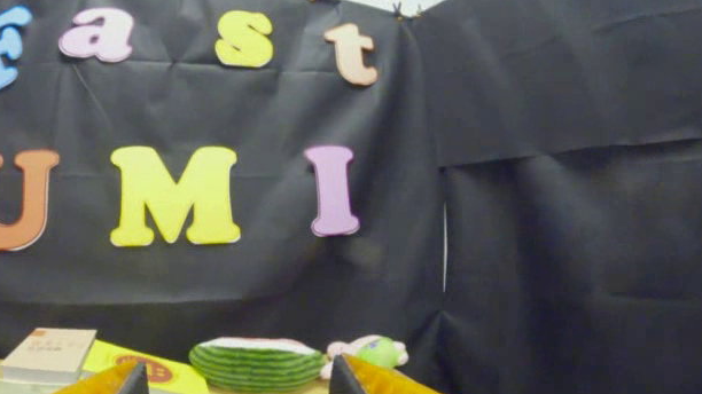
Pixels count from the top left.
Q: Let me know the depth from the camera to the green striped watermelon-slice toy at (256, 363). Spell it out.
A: six hundred eighty-five millimetres
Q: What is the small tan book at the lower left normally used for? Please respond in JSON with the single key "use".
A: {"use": "reading"}
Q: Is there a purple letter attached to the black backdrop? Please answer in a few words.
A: Yes, there is.
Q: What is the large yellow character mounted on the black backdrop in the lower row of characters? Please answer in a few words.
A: The letter M
